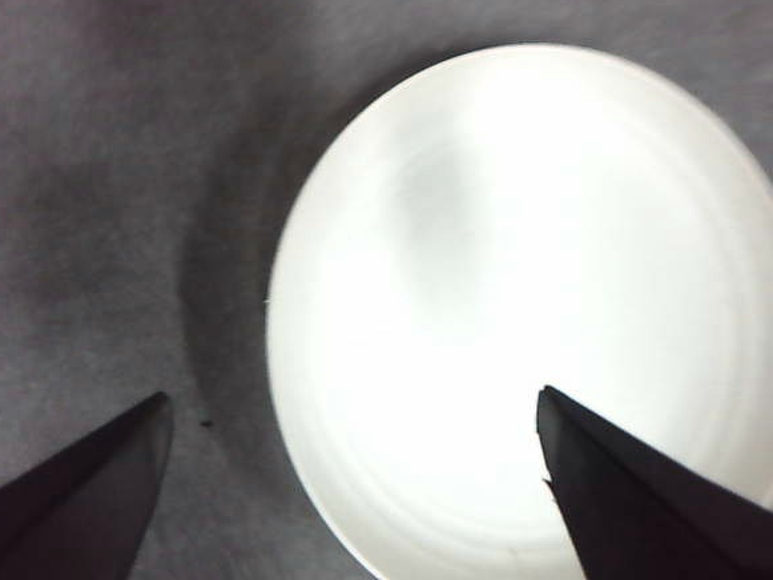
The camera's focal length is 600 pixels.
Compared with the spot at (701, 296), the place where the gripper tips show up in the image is lower.
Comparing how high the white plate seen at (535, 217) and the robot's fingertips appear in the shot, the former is higher.
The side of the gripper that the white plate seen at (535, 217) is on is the right.
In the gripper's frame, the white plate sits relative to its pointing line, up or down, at 0.004m up.
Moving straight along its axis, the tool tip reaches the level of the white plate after 0.124m.
